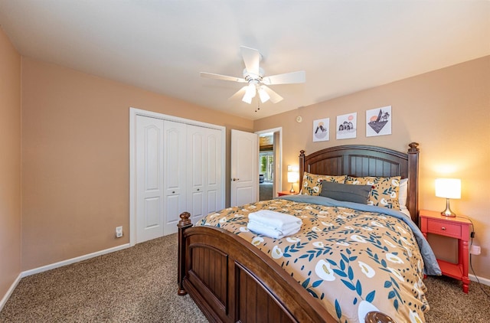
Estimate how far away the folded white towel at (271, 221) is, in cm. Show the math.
Endpoints: (248, 214), (300, 225)
Physical size: about 38.1 cm
Size in the image = sqrt((300 - 248)^2 + (225 - 214)^2) = 53 px
Focal length: about 180 px
Distance from the camera = focal length * physical size / size in the image = 180 * 38.1 / 53 = 129.4 cm
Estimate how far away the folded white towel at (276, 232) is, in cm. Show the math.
Endpoints: (246, 227), (299, 230)
Physical size: about 36.3 cm
Size in the image = sqrt((299 - 246)^2 + (230 - 227)^2) = 53 px
Distance from the camera = focal length * physical size / size in the image = 180 * 36.3 / 53 = 123.3 cm
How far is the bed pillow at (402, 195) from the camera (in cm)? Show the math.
Endpoints: (403, 178), (401, 207)
Physical size: about 36.6 cm
Size in the image = sqrt((403 - 401)^2 + (207 - 178)^2) = 29 px
Distance from the camera = focal length * physical size / size in the image = 180 * 36.6 / 29 = 227.2 cm
